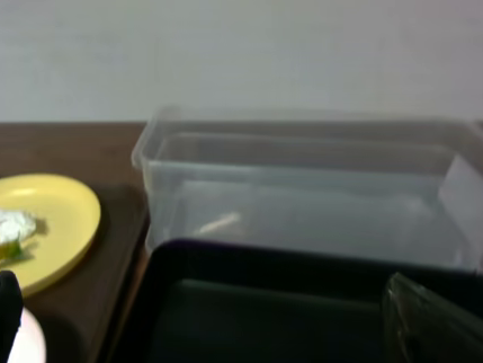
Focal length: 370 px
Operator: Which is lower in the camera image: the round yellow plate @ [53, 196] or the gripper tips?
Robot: the gripper tips
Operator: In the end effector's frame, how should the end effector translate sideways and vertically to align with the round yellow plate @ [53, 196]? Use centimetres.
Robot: left 16.5 centimetres, then down 12.8 centimetres
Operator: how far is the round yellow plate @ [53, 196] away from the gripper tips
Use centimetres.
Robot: around 36.1 centimetres
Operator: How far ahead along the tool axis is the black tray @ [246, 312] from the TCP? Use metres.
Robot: around 0.146 metres
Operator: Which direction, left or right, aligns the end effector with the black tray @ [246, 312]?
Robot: right
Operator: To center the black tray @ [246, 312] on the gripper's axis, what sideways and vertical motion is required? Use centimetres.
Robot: right 3.9 centimetres, then down 15.2 centimetres
